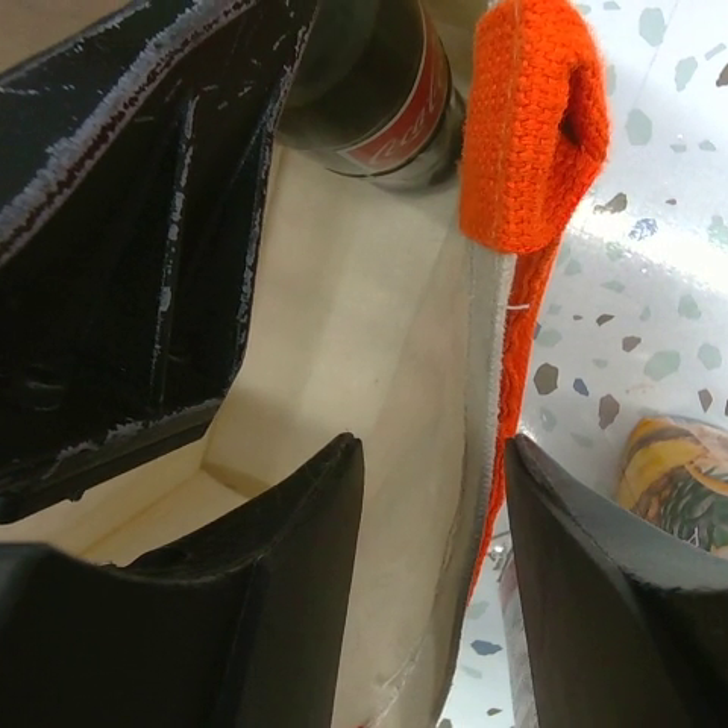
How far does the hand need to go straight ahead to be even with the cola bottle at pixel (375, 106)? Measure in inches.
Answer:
3.0 in.
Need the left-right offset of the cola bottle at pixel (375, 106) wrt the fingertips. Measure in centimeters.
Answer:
1.5 cm left.
